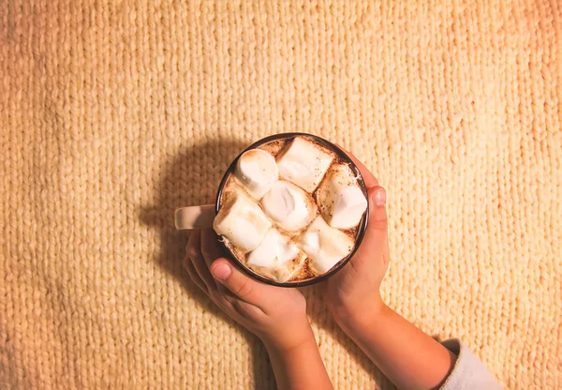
Tell me how far into the scene the marshmallow seen at (341, 198) sits, measured from the camera.
approximately 387 millimeters
What distance is the ceramic mug seen at (210, 211) from the camera at?
approximately 400 millimeters
For this image, is the hot chocolate drink seen at (290, 210) less than 900 millimeters away from the camera?
yes
Estimate the real-world distance between the marshmallow seen at (341, 198) and the hot chocolate drink seen at (290, 210).
approximately 29 millimeters
